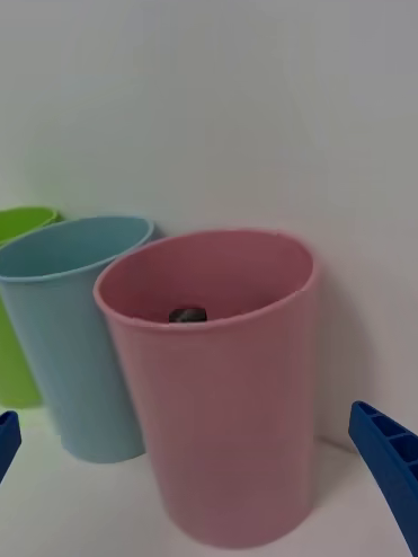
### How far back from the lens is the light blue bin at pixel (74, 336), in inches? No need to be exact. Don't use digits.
Fifteen inches

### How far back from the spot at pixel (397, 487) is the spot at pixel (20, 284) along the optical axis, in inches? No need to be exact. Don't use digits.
Ten inches

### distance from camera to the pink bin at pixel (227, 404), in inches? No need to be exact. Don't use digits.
Eleven inches

